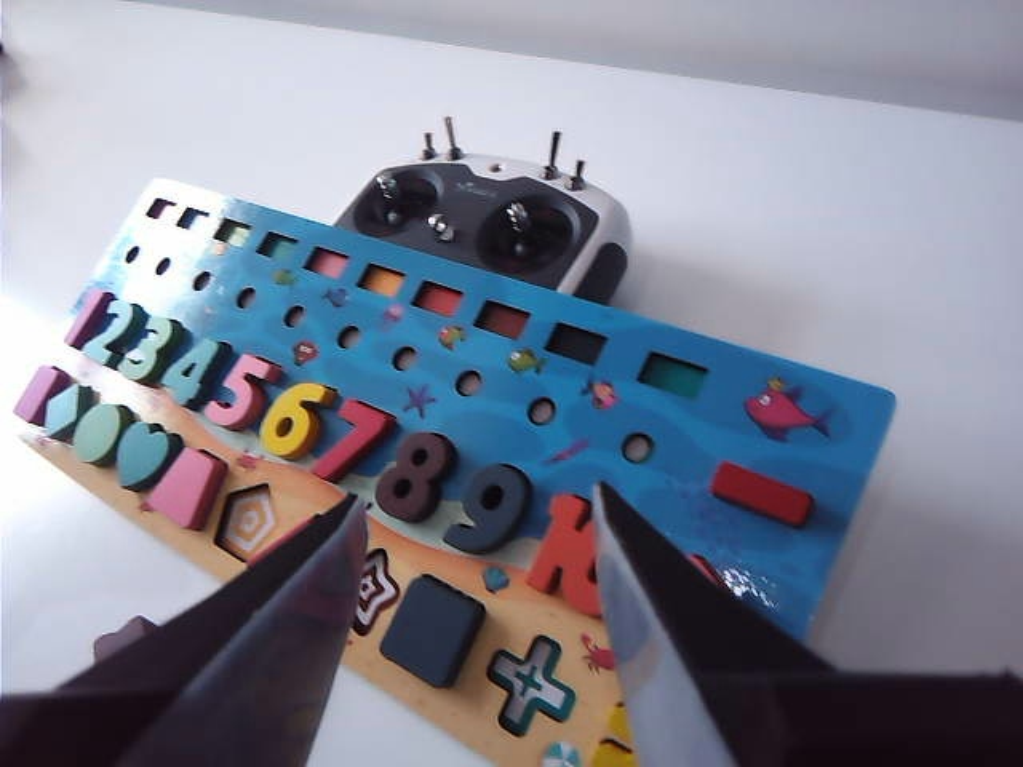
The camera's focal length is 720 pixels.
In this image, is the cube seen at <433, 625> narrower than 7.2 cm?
yep
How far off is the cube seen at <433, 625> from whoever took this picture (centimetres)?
27.8
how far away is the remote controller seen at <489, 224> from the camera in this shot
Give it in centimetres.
37.5
